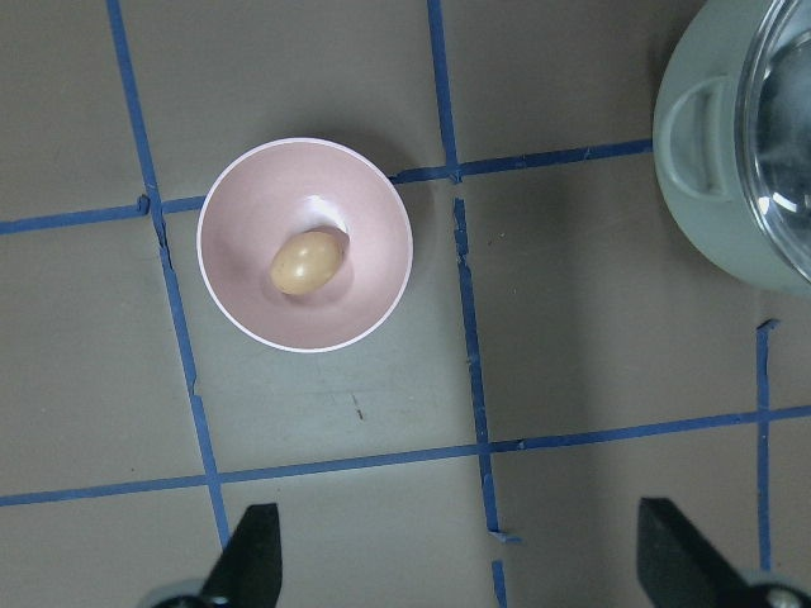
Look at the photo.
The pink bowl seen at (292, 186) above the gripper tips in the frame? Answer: yes
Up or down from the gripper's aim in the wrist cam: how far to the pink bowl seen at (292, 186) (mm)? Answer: 118mm up
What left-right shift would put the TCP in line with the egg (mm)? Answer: 87mm left
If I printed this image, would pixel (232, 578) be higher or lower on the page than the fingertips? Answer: lower
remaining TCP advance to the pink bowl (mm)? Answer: about 301mm
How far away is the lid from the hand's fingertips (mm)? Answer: about 391mm
